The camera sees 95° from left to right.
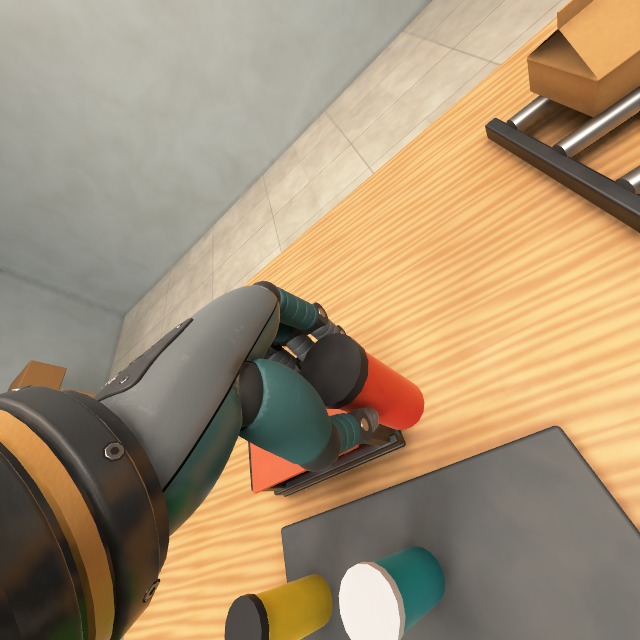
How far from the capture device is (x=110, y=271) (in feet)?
10.92

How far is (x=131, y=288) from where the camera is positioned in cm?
356.5

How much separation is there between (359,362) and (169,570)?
532mm

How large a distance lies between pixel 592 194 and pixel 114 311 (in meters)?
4.56

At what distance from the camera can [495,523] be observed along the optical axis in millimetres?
237

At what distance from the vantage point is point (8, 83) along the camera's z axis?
2049 mm

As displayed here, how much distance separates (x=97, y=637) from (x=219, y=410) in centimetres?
4.4

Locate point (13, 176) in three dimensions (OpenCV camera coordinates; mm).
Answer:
(-2594, -1215, 2458)

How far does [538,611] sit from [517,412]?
0.14 meters

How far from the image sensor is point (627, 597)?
0.607 feet

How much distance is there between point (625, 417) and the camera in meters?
0.22

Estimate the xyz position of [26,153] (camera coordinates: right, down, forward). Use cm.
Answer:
(-238.8, -135.5, 236.2)

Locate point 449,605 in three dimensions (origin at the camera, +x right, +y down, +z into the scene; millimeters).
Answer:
(104, 230, 234)

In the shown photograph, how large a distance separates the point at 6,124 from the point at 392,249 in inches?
132.07

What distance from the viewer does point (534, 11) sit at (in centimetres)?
152.4

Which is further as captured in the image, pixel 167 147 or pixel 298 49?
pixel 167 147

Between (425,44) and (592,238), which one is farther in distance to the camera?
(425,44)

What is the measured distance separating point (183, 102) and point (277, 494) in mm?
2987

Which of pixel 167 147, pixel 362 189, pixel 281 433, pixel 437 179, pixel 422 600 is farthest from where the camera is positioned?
pixel 167 147

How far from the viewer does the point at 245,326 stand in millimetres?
107

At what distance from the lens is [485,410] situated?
27.9 centimetres

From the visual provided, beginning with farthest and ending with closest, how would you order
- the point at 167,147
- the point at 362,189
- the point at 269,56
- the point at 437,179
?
1. the point at 167,147
2. the point at 269,56
3. the point at 362,189
4. the point at 437,179

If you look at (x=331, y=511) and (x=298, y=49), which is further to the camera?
(x=298, y=49)
